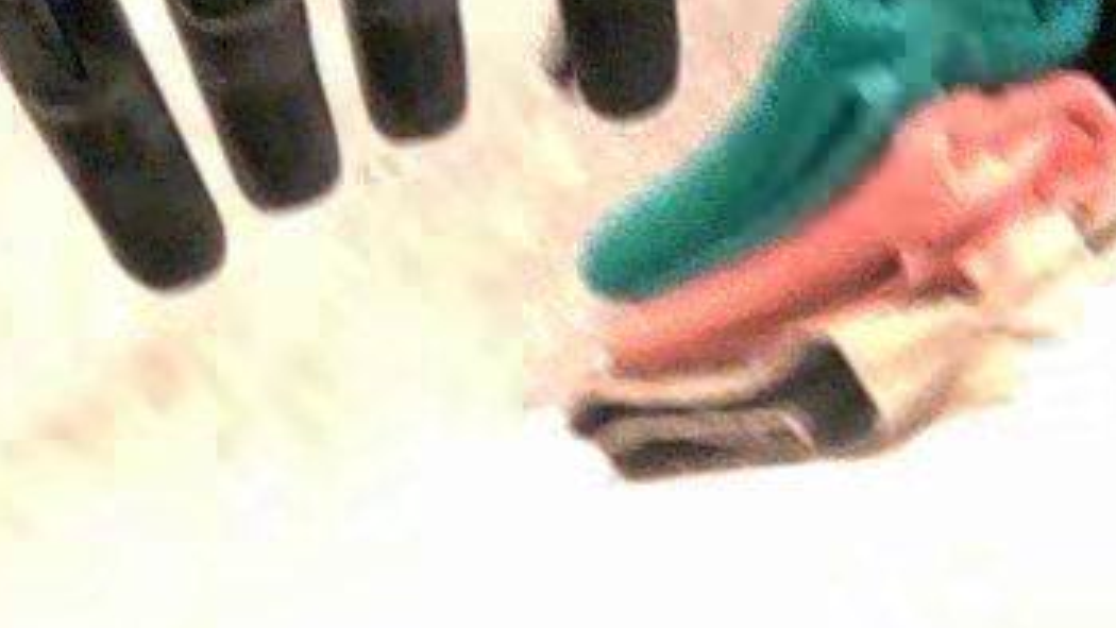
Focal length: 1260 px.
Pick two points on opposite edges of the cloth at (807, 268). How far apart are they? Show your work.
True size ≈ 25.8 cm
Edge pixels: (619, 372), (1108, 103)
Apparent size = sqrt((1108 - 619)^2 + (372 - 103)^2) = 558 px
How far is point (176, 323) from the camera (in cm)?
73.9
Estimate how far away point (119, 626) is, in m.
0.682
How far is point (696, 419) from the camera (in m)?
0.570
